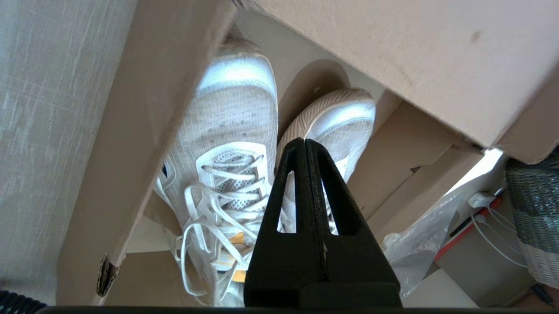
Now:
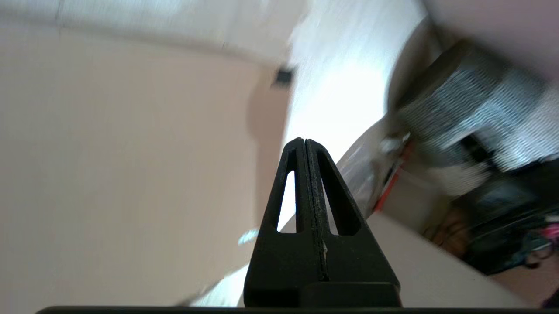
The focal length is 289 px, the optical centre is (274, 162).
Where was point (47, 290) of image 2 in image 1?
out of view
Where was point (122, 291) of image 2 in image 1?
out of view
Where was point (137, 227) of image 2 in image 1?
hidden
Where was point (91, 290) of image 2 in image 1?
out of view
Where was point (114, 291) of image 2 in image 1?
out of view
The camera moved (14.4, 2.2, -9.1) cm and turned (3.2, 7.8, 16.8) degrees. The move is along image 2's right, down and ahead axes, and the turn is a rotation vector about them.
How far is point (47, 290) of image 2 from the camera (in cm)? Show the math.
Same point in image 1: out of view, so can't triangulate
Estimated depth ≈ 26.3 cm
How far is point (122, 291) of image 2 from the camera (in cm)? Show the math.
Same point in image 1: out of view, so can't triangulate
Estimated depth ≈ 32.4 cm
